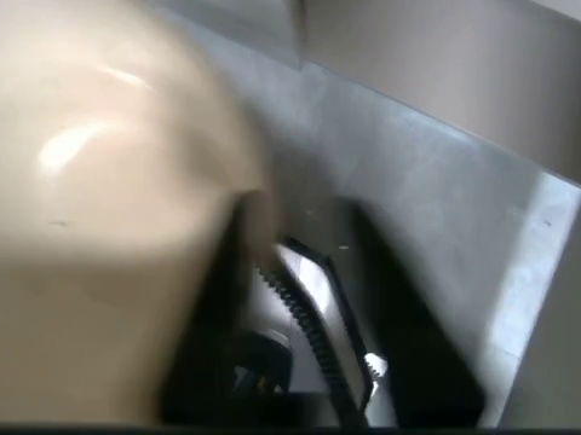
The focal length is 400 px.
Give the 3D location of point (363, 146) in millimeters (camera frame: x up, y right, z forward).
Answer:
(105, 109, 593)

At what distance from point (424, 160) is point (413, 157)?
0.015 meters

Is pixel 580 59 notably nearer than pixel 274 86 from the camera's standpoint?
Yes

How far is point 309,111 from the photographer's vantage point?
603 millimetres

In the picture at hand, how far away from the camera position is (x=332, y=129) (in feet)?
1.963

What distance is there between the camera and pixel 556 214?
1.804ft

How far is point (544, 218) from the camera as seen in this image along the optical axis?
555 millimetres

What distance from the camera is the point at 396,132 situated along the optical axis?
57.7 cm

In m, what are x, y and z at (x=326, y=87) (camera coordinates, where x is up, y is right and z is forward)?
(0.193, 0.053, 0.588)

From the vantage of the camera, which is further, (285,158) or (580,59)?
(285,158)

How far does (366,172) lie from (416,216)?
10.0 centimetres

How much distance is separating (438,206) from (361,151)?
0.137 meters

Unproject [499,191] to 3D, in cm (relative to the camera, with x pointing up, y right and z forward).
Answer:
(3.6, 28.9, 55.9)

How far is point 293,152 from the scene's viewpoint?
615 millimetres

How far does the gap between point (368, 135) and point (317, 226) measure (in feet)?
0.516

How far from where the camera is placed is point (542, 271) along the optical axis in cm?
56.8

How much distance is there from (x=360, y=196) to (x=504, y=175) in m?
0.195

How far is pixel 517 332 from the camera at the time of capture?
0.588 meters

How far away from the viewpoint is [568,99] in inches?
17.21

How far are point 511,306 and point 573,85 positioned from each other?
31.0 centimetres
